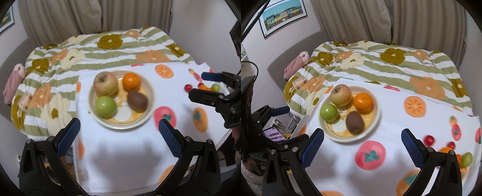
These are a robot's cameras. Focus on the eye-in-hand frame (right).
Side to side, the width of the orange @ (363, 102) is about 0.057 m.
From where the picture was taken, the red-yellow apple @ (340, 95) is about 0.267 m away.
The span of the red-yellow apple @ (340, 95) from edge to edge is 0.069 m.
